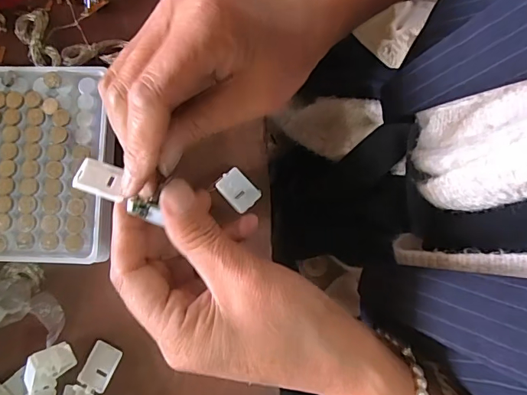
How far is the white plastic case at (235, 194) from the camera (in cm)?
30.0
